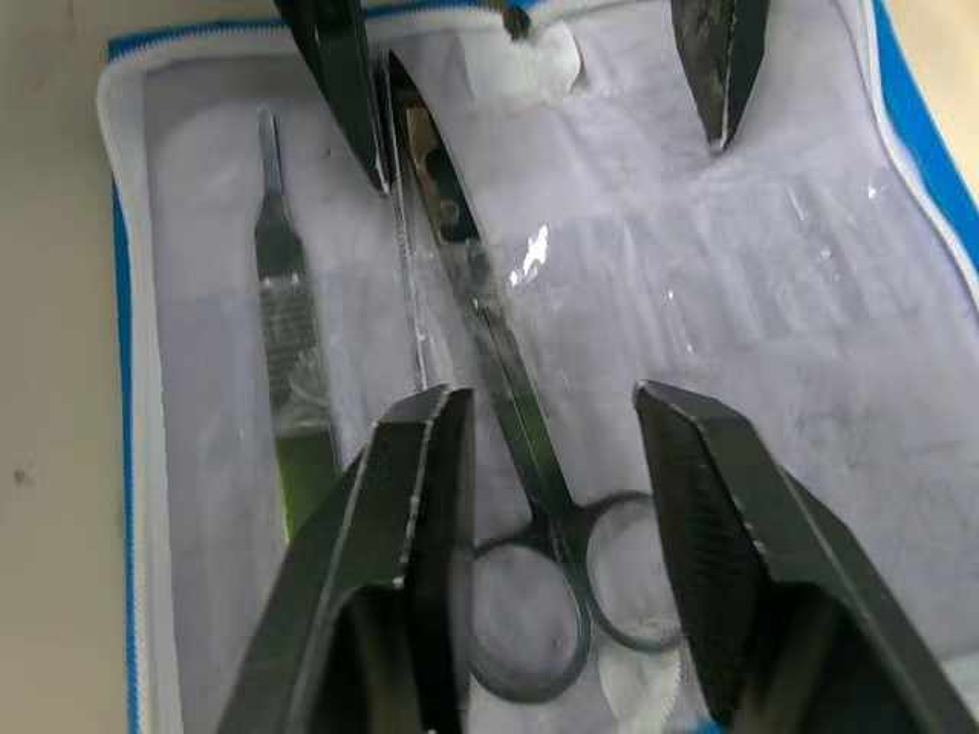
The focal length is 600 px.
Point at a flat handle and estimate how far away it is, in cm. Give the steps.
Position in the image: (292, 338)
Edge pixels: (261, 328), (316, 322)
Size in pixels = sqrt((316 - 261)^2 + (328 - 322)^2) = 55 px
True size ≈ 1.1 cm
Distance from the camera = focal length * true size / size in pixels = 600 * 1.1 / 55 = 12.0 cm
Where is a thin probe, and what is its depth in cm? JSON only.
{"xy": [410, 292], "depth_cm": 12.0}
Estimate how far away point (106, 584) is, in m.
0.105
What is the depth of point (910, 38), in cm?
15.2
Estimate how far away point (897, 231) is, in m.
0.129
